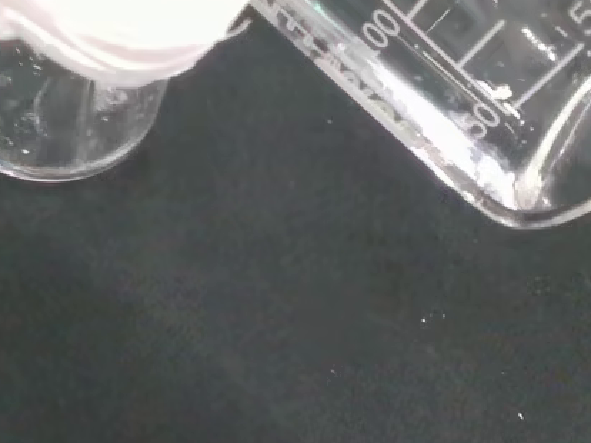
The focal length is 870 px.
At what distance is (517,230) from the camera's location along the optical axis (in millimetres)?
294

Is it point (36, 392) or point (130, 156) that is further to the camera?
point (130, 156)

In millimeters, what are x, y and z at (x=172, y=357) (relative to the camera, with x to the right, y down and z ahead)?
(-34, 38, 239)

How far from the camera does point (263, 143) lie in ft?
0.901

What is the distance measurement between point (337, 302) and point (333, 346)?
0.55 inches

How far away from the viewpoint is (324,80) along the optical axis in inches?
11.48

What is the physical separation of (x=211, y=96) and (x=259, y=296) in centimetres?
6.6

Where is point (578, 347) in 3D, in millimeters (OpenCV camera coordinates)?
(93, 42, 285)

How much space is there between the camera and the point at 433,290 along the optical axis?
0.275 metres

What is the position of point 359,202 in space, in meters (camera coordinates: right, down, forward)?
(0.020, -0.006, 0.278)

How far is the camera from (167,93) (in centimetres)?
27.0

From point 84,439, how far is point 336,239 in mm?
96

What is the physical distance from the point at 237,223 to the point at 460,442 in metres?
0.093

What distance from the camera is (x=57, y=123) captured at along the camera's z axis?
23.1 centimetres

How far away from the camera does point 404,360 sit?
26.2 cm

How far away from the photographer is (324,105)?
28.8 cm

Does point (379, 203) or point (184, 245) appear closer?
point (184, 245)

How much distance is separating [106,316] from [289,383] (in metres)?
0.055

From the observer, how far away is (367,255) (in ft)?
0.893

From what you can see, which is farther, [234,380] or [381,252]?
[381,252]

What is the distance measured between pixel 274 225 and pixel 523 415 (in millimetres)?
97

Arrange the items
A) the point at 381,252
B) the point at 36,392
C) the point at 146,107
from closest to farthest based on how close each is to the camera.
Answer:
1. the point at 36,392
2. the point at 146,107
3. the point at 381,252

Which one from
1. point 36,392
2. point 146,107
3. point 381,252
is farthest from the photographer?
point 381,252
